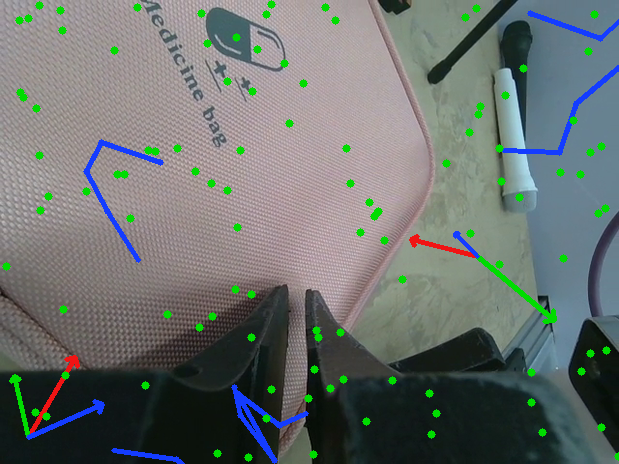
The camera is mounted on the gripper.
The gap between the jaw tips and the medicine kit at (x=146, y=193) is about 6.6 cm.
